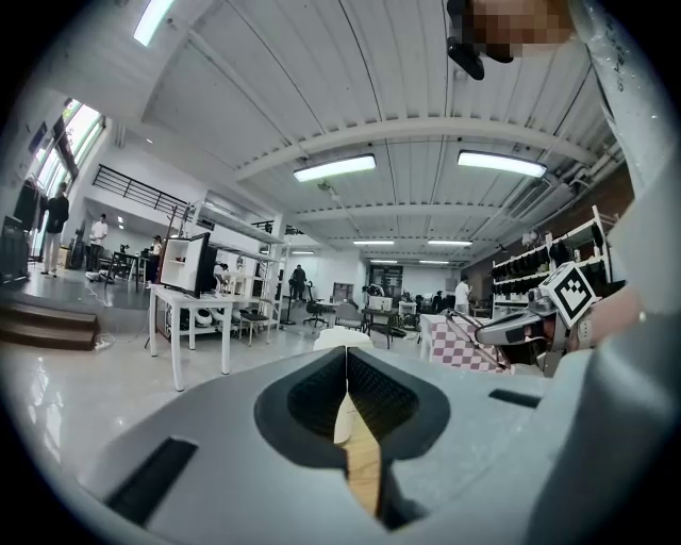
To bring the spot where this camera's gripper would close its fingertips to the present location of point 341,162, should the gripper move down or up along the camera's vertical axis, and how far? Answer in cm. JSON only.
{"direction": "up", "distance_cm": 137.9}

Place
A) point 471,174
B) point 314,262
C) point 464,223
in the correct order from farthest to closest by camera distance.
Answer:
point 314,262 > point 464,223 > point 471,174

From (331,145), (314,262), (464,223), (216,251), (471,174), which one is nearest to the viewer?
(216,251)

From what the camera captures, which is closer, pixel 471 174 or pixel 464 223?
pixel 471 174

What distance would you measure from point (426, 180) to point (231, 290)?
5630 millimetres

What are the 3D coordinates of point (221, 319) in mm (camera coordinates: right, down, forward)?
(-1814, 752, 2022)

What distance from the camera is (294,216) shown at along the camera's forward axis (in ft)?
13.14

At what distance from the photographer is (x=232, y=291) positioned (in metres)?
4.31

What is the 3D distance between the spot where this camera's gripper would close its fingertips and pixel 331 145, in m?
2.23

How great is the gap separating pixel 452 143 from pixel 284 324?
4.46 metres

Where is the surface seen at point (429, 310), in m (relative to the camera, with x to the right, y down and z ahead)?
(2.710, 1.271, 4.607)

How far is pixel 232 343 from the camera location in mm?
1936

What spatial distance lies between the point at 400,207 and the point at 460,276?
3.41m

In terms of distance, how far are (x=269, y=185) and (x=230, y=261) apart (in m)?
3.24

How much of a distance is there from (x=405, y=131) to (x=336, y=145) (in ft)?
2.70

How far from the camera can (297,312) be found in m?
4.52

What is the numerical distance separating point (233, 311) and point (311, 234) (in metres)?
3.00

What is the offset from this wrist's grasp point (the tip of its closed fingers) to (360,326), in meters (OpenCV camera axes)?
(0.270, 0.852, 2.371)

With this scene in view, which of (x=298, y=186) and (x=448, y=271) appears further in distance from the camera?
(x=448, y=271)

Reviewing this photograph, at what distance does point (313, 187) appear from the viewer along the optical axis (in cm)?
292.6

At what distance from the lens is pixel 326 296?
15.995ft

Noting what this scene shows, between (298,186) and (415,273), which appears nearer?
(298,186)

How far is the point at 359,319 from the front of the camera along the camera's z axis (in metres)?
2.46

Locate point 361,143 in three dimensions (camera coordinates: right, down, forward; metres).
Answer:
(0.243, -1.680, 1.798)

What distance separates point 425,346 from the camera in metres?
1.51

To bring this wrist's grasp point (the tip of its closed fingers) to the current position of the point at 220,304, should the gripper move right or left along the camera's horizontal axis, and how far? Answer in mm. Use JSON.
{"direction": "left", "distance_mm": 1068}

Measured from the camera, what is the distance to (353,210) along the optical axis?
3.52 meters
